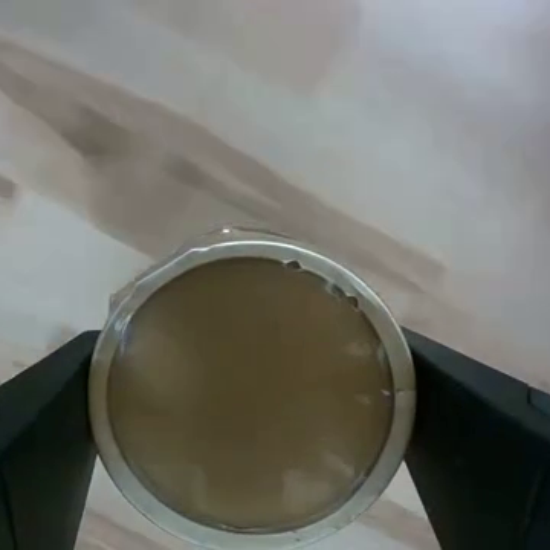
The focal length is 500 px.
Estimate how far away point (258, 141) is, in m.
0.208
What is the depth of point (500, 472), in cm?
7.4
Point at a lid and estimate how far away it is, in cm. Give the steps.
Pixel: (254, 376)
Opposite edges: (90, 388), (413, 388)
Span in the image = 413 - 90 = 323 px
Real span: about 5.7 cm
Depth = focal length * real span / span in the image = 500 * 5.7 / 323 = 8.8 cm
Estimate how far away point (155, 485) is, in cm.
8.9
